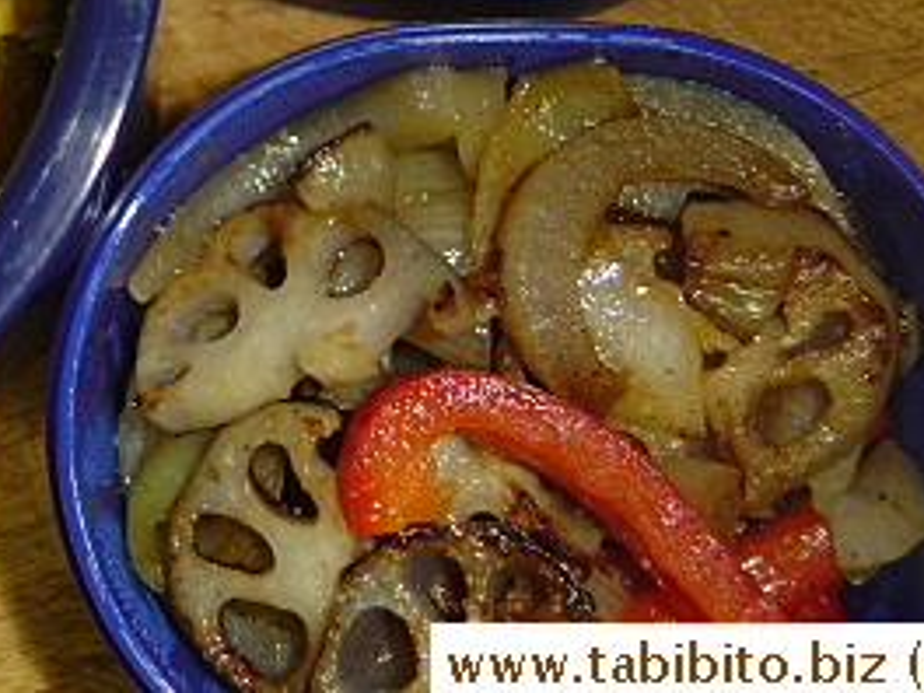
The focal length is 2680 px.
How far off is the sliced onion at pixel x=575, y=218 from the red bell pepper piece at pixel x=547, y=449?
About 24 millimetres, straight-line.

